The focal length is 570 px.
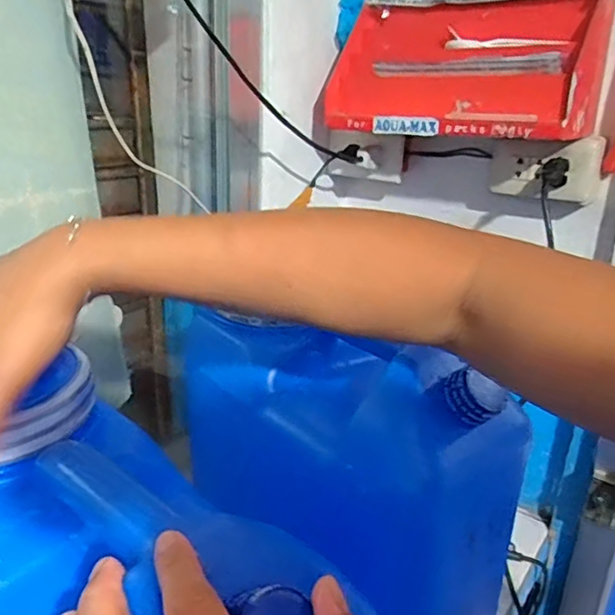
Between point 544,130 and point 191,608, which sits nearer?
point 191,608

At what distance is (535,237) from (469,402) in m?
0.492

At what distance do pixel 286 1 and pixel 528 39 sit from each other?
0.989 ft

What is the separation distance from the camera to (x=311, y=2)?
765 mm

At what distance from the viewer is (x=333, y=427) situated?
44.4cm

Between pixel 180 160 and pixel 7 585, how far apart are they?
0.665 metres

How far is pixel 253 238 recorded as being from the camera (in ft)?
1.014

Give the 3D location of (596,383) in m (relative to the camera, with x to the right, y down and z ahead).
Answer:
(0.134, 0.035, 0.266)

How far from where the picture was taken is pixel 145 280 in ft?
0.985

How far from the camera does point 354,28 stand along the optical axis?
2.554 ft

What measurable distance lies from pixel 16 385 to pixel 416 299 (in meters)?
0.215

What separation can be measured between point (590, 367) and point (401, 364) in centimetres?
15.5

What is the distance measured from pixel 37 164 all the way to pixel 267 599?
0.482m

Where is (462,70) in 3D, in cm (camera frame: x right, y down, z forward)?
(17.7, -27.2, 66.1)

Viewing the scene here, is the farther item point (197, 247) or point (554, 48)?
point (554, 48)

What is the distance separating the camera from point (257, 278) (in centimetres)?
31.2

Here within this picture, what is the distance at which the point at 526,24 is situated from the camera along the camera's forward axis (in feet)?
2.180

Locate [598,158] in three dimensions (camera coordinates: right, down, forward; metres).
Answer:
(0.346, -0.177, 0.684)

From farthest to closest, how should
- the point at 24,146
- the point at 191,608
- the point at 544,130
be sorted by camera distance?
the point at 544,130 > the point at 24,146 > the point at 191,608

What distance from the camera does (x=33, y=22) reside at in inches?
20.27

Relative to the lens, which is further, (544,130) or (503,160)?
(503,160)

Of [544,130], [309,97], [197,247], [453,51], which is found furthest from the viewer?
[309,97]

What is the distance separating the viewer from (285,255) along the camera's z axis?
1.021 feet
